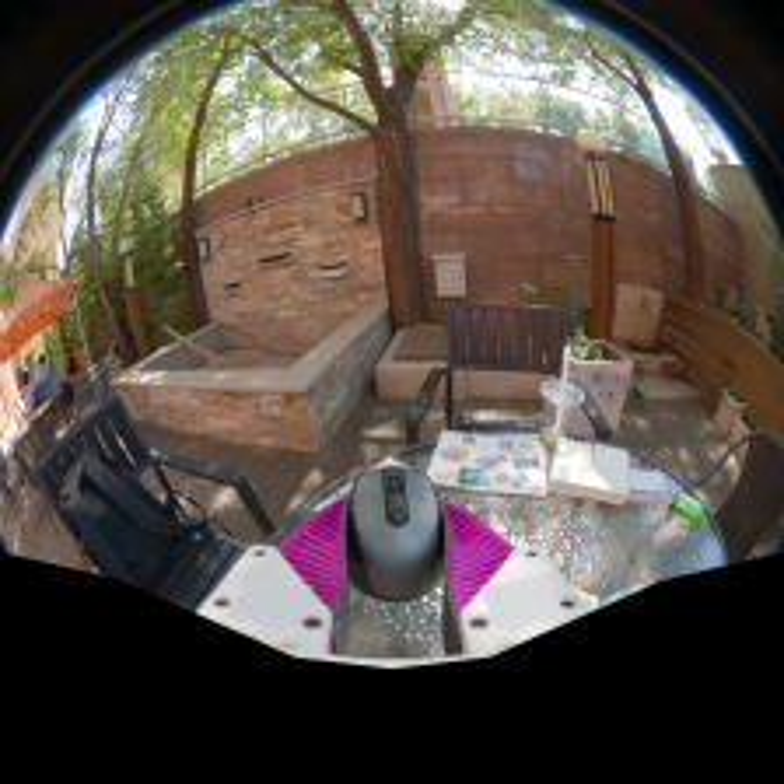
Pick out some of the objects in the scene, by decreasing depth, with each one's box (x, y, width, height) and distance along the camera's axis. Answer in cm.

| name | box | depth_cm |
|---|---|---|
| gray electrical box | [430, 252, 36, 46] | 292.5 |
| black wall lamp | [350, 192, 18, 28] | 261.2 |
| white planter | [567, 340, 67, 98] | 143.7 |
| wooden lamp post | [574, 130, 42, 210] | 138.3 |
| black chair | [406, 304, 206, 140] | 112.4 |
| sticker sheet | [427, 430, 119, 67] | 51.0 |
| clear plastic cup | [539, 378, 45, 70] | 50.3 |

